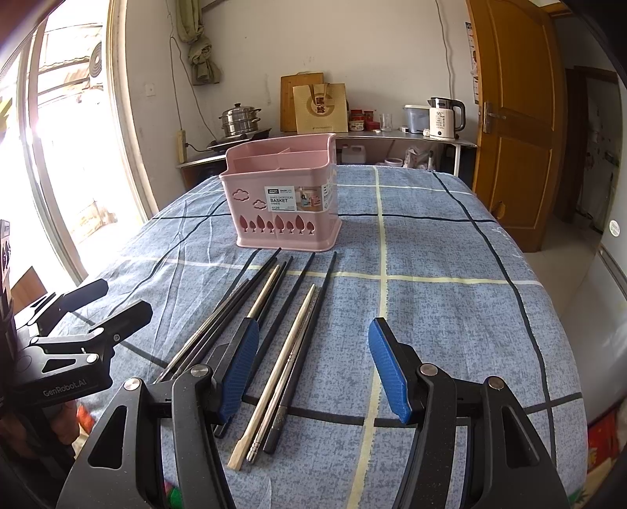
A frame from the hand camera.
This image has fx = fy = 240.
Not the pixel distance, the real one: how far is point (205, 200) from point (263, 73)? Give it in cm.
144.8 cm
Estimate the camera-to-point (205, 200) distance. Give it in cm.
53.5 cm
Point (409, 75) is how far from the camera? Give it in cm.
113.8 cm
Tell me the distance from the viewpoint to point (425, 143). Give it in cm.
128.6 cm
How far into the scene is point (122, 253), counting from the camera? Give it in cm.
38.0 cm
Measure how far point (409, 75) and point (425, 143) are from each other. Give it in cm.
50.6 cm
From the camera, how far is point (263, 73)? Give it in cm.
131.7 cm
